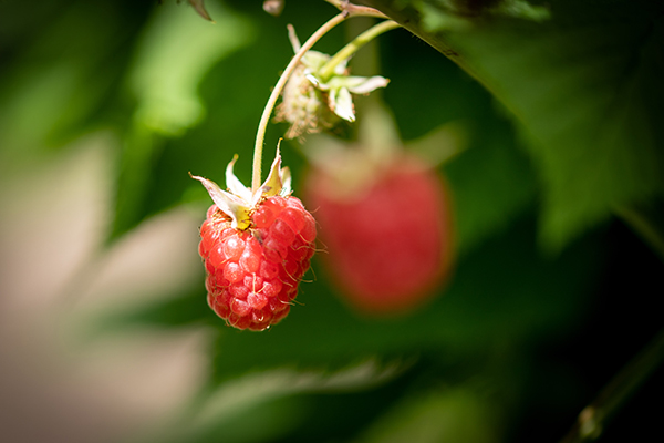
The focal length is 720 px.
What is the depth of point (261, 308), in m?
0.105
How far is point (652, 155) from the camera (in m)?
0.095
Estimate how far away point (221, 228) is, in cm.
10.6
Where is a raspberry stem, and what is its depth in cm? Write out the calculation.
Position in the image: (278, 92)
Edges: (251, 189), (342, 12)
Span in pixels = sqrt((342 - 251)**2 + (189 - 12)**2) = 199 px
Physical span ~ 2.7 cm
Depth = focal length * physical span / span in pixels = 720 * 2.7 / 199 = 9.8 cm
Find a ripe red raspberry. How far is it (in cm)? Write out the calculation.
Position in the image: (255, 251)
Edges: (250, 329), (277, 161)
Span in pixels = sqrt((277 - 250)**2 + (329 - 161)**2) = 170 px
Physical span ~ 2.5 cm
Depth = focal length * physical span / span in pixels = 720 * 2.5 / 170 = 10.6 cm
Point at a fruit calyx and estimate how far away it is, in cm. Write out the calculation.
Position in the image: (246, 195)
Edges: (215, 204), (290, 177)
Span in pixels = sqrt((290 - 215)**2 + (204 - 177)**2) = 80 px
Physical span ~ 1.1 cm
Depth = focal length * physical span / span in pixels = 720 * 1.1 / 80 = 9.9 cm
